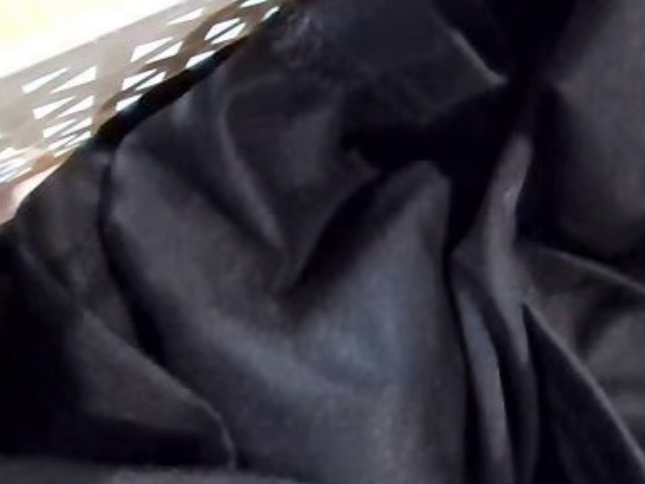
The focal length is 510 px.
Let me know the depth of the spot at pixel 79,67.
Approx. 7.2 cm.

does the spot at pixel 69,56 sit further than 3 cm away from the lens
Yes.

What's the as-the-crow-flies distance from the spot at pixel 158,41 to the spot at pixel 4,49?
Approx. 2.3 cm.

What's the camera depth reading for the spot at pixel 86,24?
Approx. 6.3 cm.

Does the spot at pixel 639,206 fall at a range of less than 20 cm from the camera?
Yes.

Does the spot at pixel 158,41 sit beyond the 10 cm mark from the camera?
No.

